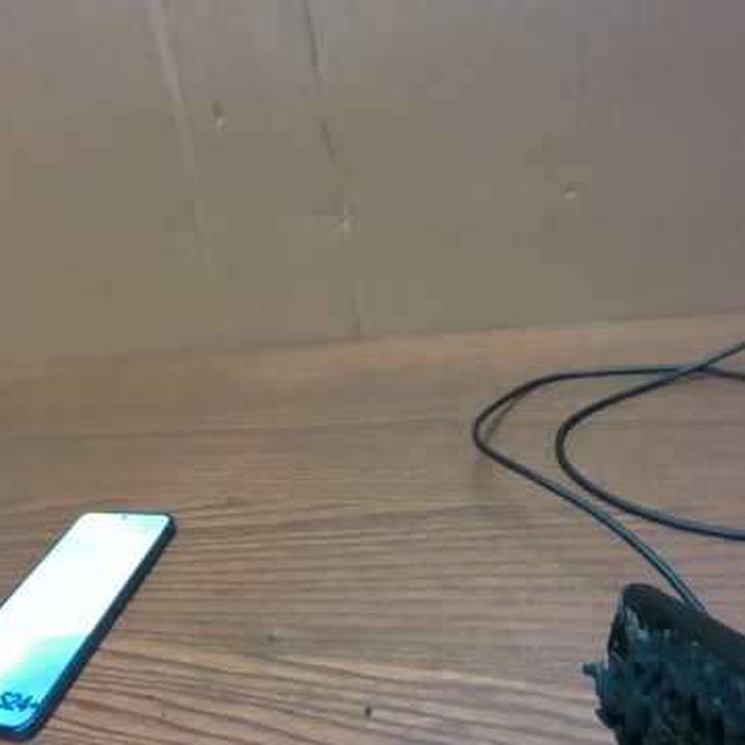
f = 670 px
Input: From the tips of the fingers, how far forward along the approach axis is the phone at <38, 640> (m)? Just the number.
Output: 0.193
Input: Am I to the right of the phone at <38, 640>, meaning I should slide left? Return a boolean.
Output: True
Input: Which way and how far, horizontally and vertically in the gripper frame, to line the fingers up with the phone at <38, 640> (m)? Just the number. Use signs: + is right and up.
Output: [-0.135, -0.209]
